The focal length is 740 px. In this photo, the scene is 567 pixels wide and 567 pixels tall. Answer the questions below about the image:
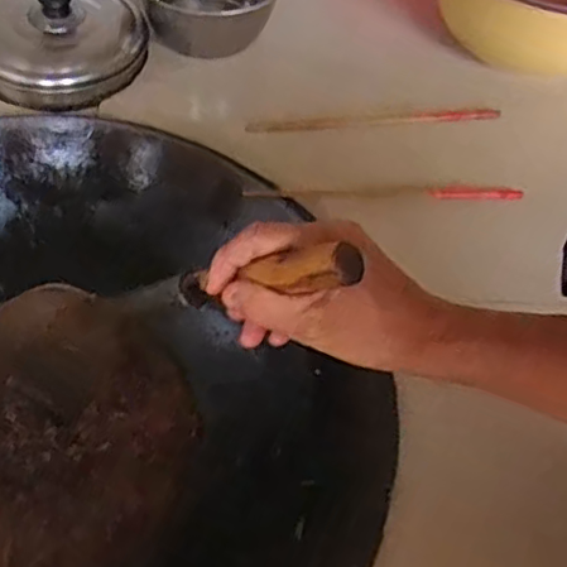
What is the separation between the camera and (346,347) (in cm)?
39.2

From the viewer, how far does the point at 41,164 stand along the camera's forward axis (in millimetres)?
647

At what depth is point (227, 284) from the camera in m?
0.40

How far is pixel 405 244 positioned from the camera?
0.69 m

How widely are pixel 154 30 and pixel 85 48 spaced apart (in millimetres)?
76

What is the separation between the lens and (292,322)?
39.2cm

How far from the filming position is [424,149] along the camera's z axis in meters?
0.70

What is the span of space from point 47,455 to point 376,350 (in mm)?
317

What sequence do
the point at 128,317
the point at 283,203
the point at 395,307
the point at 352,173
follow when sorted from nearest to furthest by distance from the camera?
1. the point at 395,307
2. the point at 128,317
3. the point at 283,203
4. the point at 352,173

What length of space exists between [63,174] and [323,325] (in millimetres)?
366

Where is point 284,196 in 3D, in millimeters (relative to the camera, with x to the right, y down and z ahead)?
(-1, -74, 625)

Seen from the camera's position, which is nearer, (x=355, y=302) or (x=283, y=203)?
(x=355, y=302)

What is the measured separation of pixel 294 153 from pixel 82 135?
197 mm

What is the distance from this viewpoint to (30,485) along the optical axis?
1.846 feet

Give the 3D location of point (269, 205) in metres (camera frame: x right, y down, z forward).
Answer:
(-0.014, -0.066, 0.617)

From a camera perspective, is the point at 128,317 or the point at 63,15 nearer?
the point at 128,317

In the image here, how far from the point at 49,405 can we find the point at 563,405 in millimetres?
387

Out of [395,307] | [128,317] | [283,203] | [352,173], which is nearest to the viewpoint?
[395,307]

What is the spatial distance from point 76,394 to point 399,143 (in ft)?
1.21

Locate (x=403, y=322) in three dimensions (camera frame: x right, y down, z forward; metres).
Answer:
(0.057, 0.018, 0.384)

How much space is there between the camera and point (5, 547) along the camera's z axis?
527 mm

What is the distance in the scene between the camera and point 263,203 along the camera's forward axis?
61.6 centimetres
